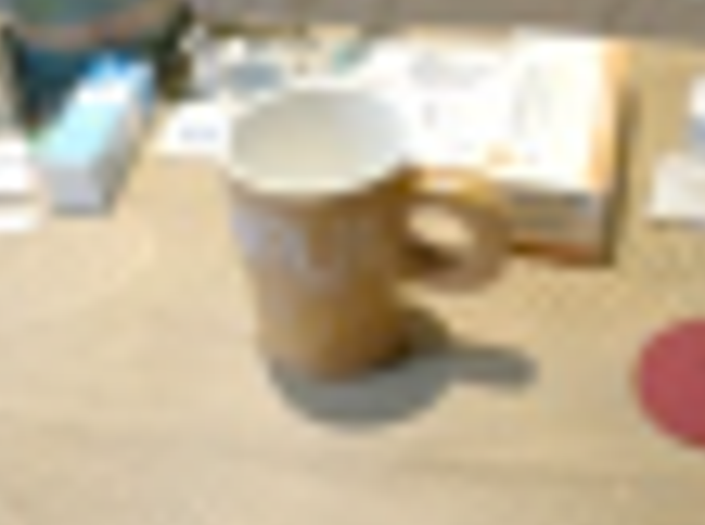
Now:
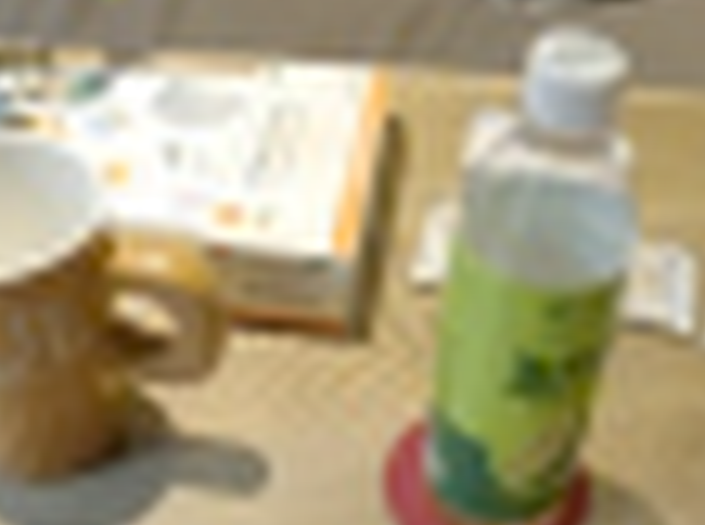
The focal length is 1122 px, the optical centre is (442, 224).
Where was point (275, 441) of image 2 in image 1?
[540, 347]
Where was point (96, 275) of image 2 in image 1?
[402, 197]
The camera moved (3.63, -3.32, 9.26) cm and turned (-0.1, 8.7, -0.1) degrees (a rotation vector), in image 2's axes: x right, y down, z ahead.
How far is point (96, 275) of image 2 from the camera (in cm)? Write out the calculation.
In image 1: (402, 197)
Lens distortion: too large to triangulate
Depth ≈ 40.4 cm
